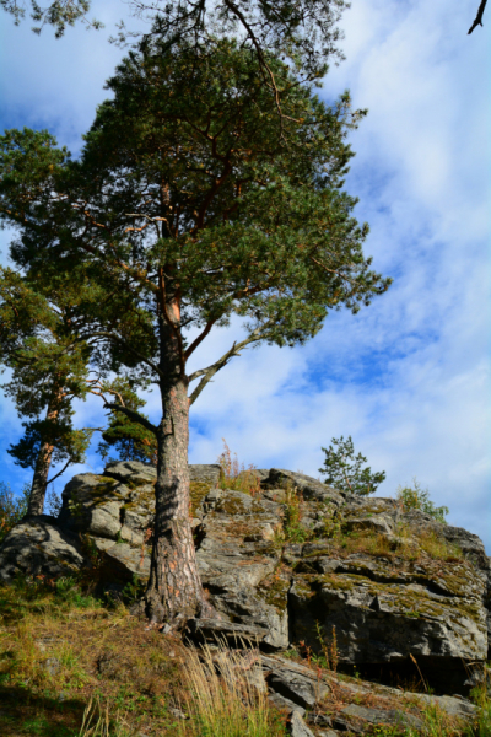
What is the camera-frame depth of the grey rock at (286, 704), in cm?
482.4
